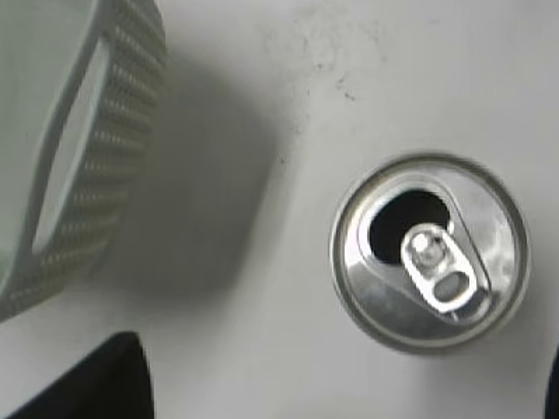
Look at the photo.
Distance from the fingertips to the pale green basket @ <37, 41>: 248 millimetres.
